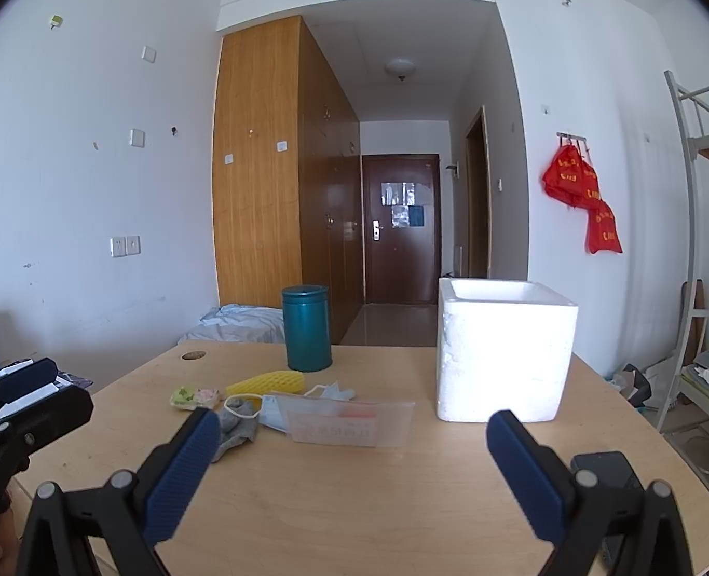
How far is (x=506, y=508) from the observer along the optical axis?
8.43 inches

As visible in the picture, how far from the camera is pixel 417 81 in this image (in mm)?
2622

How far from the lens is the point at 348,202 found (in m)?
3.15

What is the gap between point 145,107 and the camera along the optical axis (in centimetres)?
111.8

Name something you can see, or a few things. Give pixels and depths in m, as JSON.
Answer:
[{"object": "white foam box", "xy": [503, 353], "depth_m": 0.333}]

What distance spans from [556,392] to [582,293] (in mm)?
1517

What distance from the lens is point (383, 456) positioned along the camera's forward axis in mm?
313

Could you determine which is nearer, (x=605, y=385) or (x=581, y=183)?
(x=605, y=385)

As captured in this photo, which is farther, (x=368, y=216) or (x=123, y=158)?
(x=368, y=216)

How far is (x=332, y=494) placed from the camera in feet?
0.84

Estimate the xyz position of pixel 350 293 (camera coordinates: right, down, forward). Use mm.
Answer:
(-45, 62, 3300)

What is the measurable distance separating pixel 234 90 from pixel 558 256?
2.16 metres

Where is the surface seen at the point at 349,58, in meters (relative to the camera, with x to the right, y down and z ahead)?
(-0.040, -1.968, 2.200)

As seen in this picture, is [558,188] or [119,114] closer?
[119,114]

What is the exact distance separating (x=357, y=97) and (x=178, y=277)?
2.75m

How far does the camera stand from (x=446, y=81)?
2553mm

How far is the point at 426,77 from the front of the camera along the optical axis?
2.51 metres

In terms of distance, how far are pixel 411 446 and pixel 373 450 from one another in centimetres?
4.4
